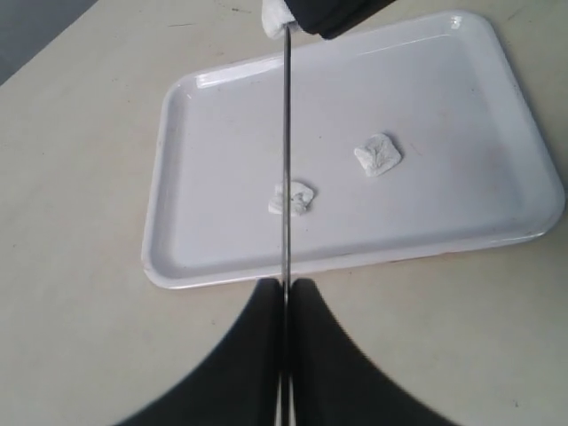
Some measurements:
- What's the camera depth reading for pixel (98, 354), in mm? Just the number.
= 277
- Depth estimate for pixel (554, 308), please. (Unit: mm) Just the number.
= 225
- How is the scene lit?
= Soft, fairly even light
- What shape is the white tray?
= Rectangle with rounded corners
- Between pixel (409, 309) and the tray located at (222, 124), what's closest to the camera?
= pixel (409, 309)
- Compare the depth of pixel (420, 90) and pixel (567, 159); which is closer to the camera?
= pixel (567, 159)
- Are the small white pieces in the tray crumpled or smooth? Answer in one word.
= Crumpled
